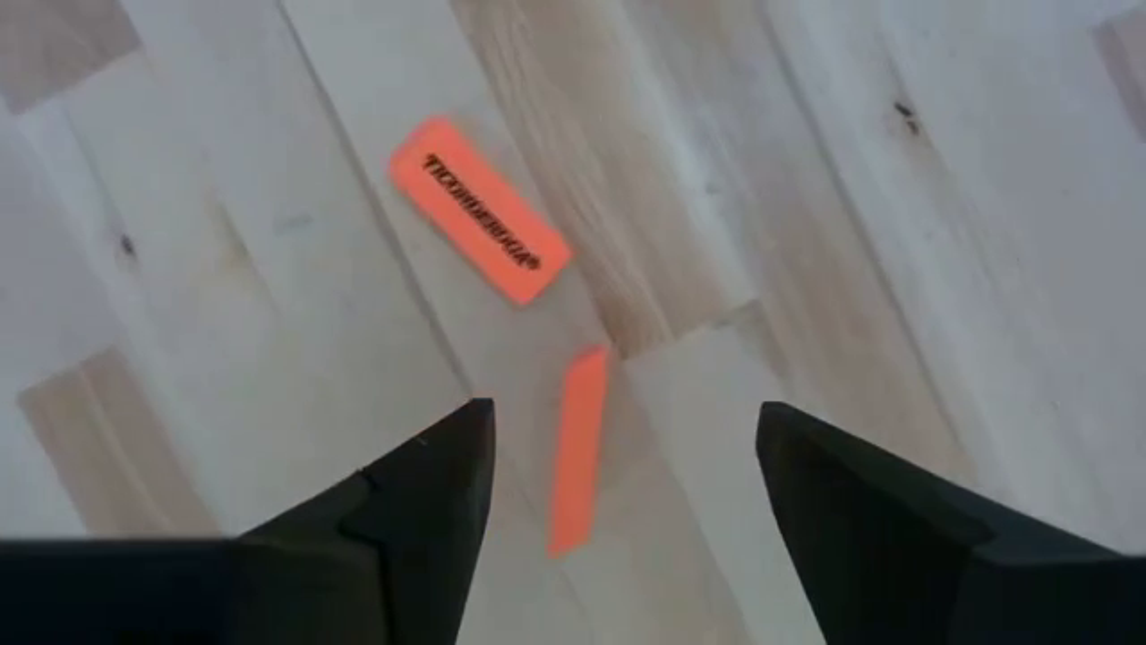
Operator: I'm wondering whether the orange eraser at (455, 187) is less wide than 1 centimeter. Format: JSON
Robot: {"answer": false}
Operator: What does the orange eraser at (455, 187) measure lengthwise? Answer in centimeters. Format: JSON
Robot: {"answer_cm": 5.6}
Operator: Depth of the orange eraser at (455, 187) from the viewer? Answer in centimeters. Format: JSON
Robot: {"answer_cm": 15.9}
